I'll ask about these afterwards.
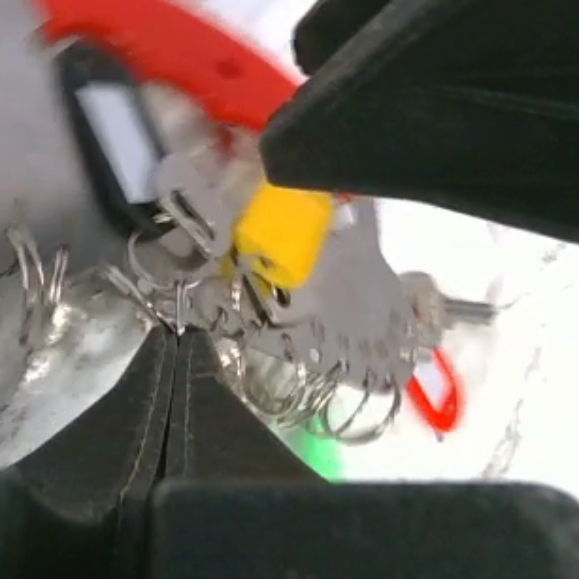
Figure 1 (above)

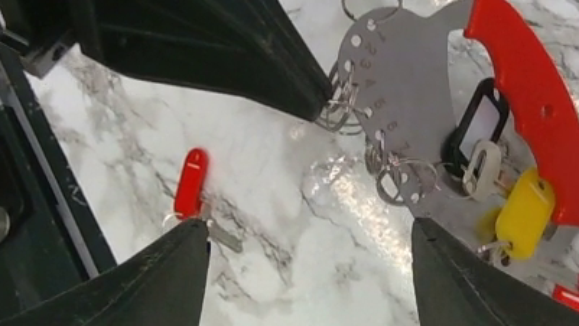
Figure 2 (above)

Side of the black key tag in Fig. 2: right.
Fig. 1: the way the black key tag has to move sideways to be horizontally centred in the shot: right.
